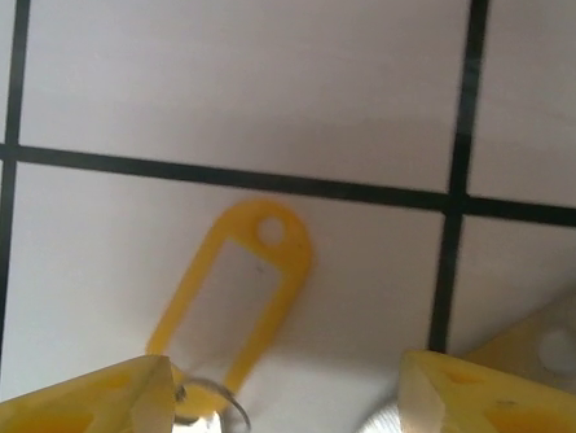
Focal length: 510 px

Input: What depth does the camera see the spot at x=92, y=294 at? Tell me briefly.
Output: The camera is 0.116 metres from the spot at x=92, y=294.
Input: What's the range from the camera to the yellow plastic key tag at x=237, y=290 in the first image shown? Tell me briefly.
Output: About 0.110 metres.
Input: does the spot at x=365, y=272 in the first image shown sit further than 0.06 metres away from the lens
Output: Yes
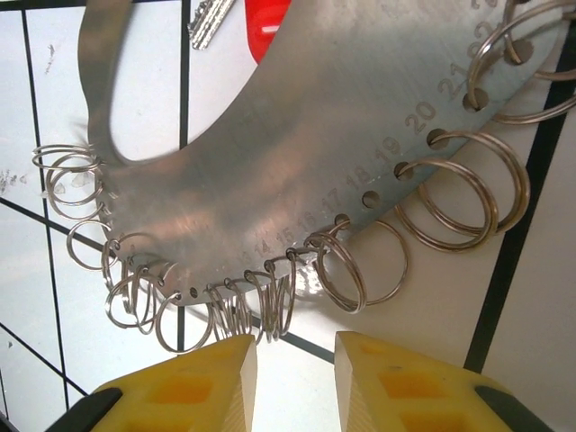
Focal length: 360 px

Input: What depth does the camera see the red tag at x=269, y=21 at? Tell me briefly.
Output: About 0.088 metres from the camera.
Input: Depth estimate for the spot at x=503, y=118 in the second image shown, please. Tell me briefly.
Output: 0.070 metres or so.
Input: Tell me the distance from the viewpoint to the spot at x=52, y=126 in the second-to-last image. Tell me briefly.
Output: 0.114 metres.
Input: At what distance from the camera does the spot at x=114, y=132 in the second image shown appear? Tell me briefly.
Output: I'd estimate 0.138 metres.
